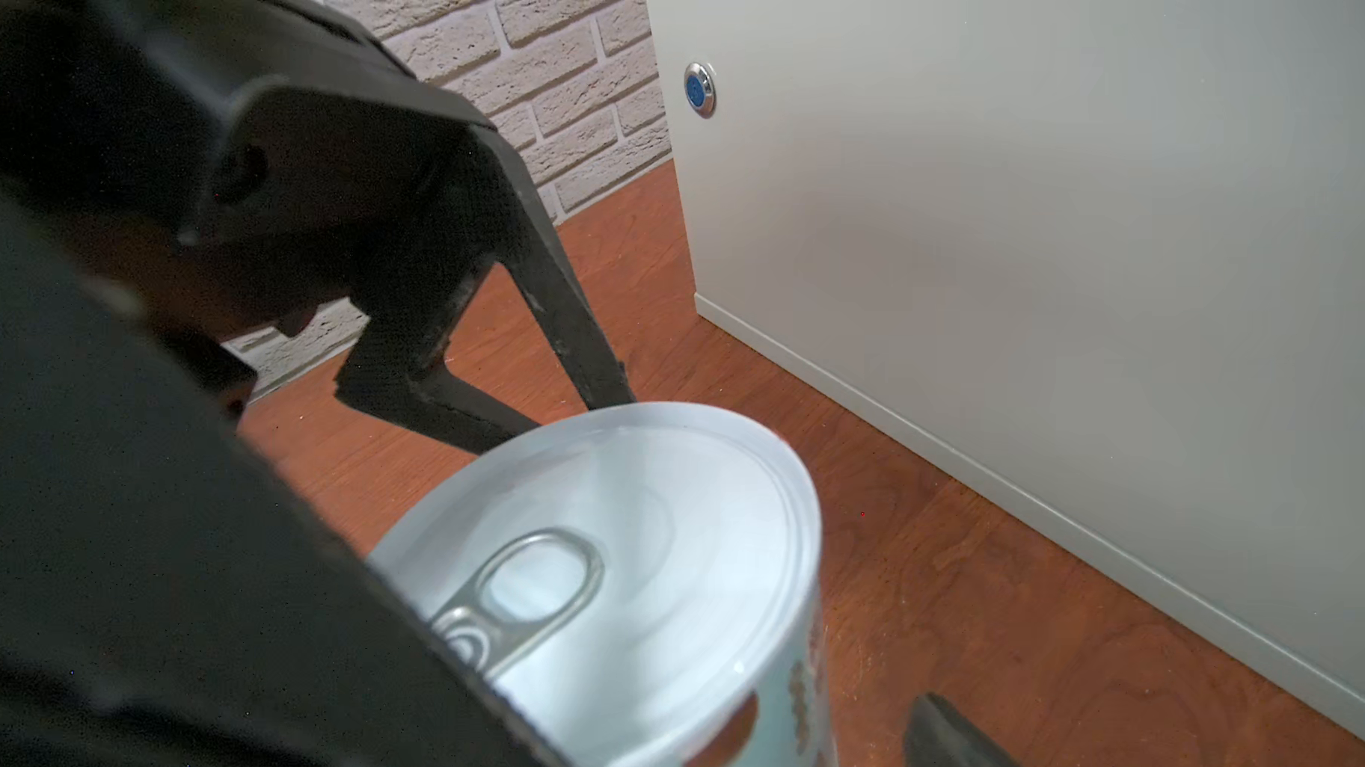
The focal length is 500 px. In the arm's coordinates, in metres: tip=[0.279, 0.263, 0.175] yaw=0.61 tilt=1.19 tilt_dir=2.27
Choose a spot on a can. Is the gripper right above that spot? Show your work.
Can: at (604, 562)
Where the gripper would land: (661, 725)
Gap right in the image: about 0.001 m
Gap up in the image: about 0.010 m
Image right, in the arm's axes = (cos(yaw), sin(yaw)) = (cos(0.61), sin(0.61)) = (0.820, 0.573)
Image up, in the arm's axes = (-sin(yaw), cos(yaw)) = (-0.573, 0.820)
Move = gap right * image right + gap up * image up = 0.001 * (0.820, 0.573) + 0.010 * (-0.573, 0.820) = (-0.005, 0.009) m
Goal = tip + move = (0.279, 0.263) + (-0.005, 0.009) = (0.274, 0.272) m
Distance to move = sqrt((-0.005)^2 + 0.009^2) = 0.010 m
Lined up (within 0.02 m)? 0.010 < 0.02, so yes
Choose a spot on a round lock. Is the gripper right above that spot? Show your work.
Round lock: at (699, 88)
Where the gripper would land: (661, 725)
Gap right in the image: about 0.023 m
Gap up in the image: about 0.314 m
Image right, in the arm's axes = (cos(yaw), sin(yaw)) = (cos(0.61), sin(0.61)) = (0.820, 0.573)
Image up, in the arm's axes = (-sin(yaw), cos(yaw)) = (-0.573, 0.820)
Move = gap right * image right + gap up * image up = 0.023 * (0.820, 0.573) + 0.314 * (-0.573, 0.820) = (-0.161, 0.271) m
Goal = tip + move = (0.279, 0.263) + (-0.161, 0.271) = (0.118, 0.534) m
Distance to move = sqrt((-0.161)^2 + 0.271^2) = 0.315 m
Lined up (within 0.02 m)? 0.315 >= 0.02, so no
